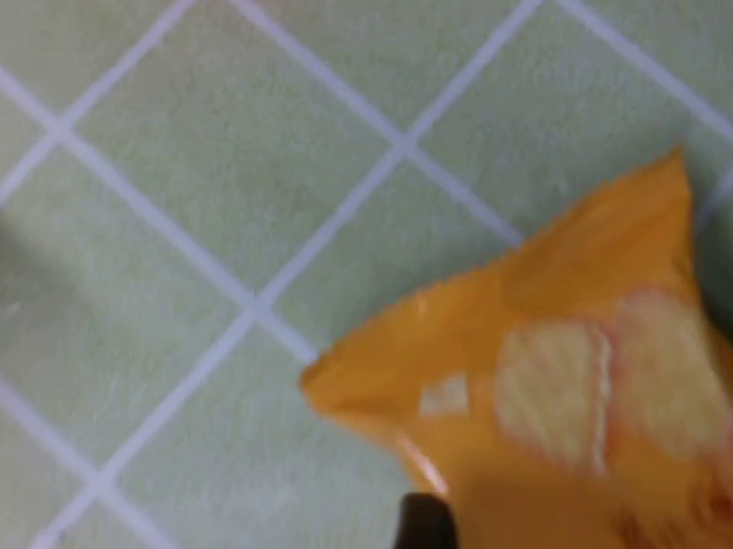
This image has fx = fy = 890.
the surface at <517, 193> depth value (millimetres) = 170
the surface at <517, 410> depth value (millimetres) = 137
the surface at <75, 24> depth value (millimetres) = 174
